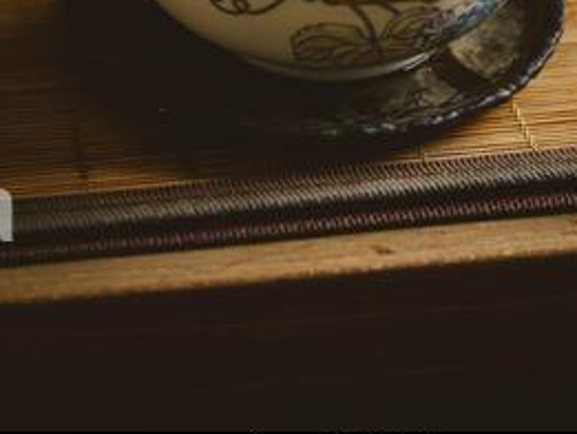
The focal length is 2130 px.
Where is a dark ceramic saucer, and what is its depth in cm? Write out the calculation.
Location: (279, 102)
Edges: (80, 58), (531, 76)
Size in pixels = √((531 − 80)² + (76 − 58)²) = 451 px
Real size ≈ 10.3 cm
Depth = focal length × real size / size in pixels = 2130 × 10.3 / 451 = 48.6 cm
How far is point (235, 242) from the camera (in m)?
0.451
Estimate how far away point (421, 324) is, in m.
0.460
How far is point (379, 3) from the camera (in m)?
0.445
